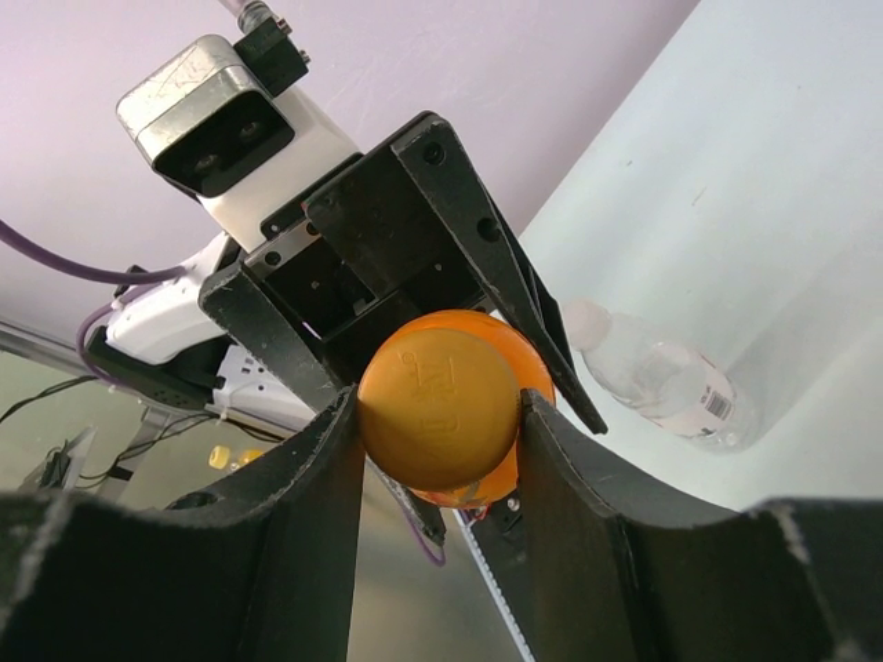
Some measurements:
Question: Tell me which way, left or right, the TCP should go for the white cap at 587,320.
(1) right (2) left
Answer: 1

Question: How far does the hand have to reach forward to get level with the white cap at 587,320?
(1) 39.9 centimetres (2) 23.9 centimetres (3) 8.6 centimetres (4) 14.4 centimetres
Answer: 4

